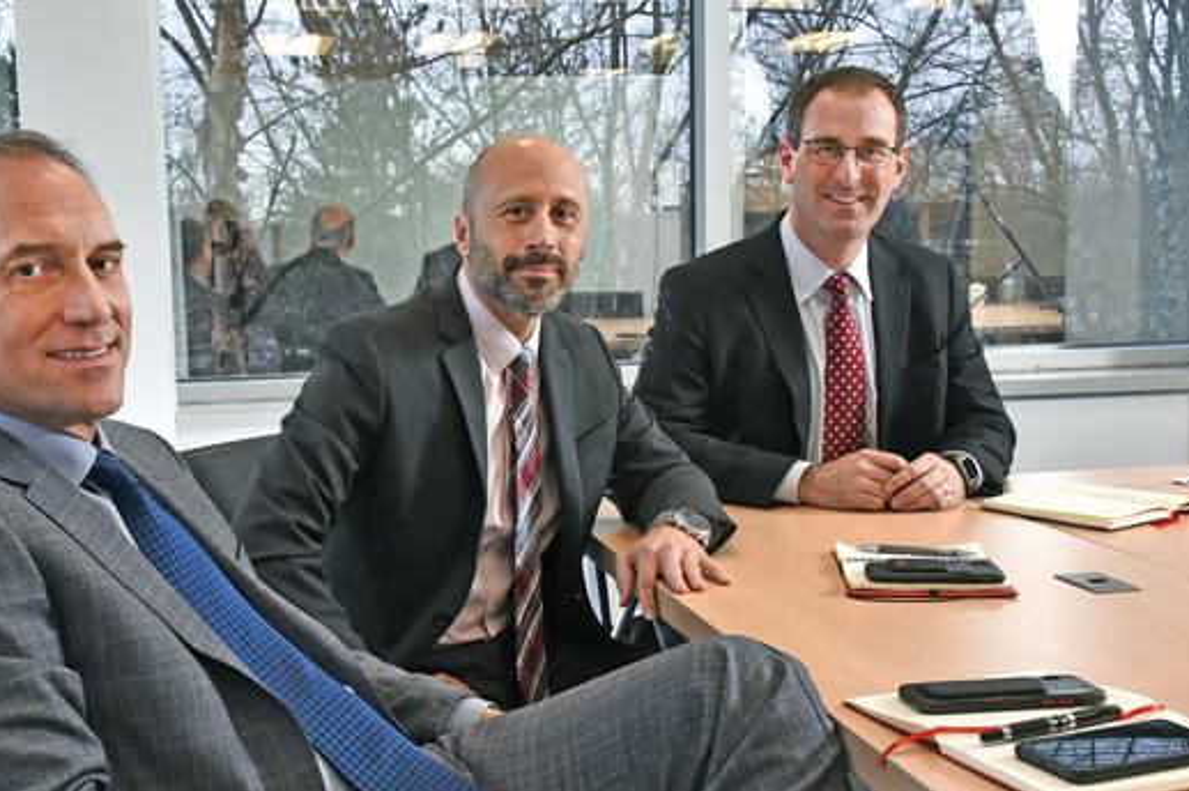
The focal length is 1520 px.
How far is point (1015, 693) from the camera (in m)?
1.493
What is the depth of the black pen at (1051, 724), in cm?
141.9
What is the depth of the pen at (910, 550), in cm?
220.8
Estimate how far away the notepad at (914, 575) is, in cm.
202.7
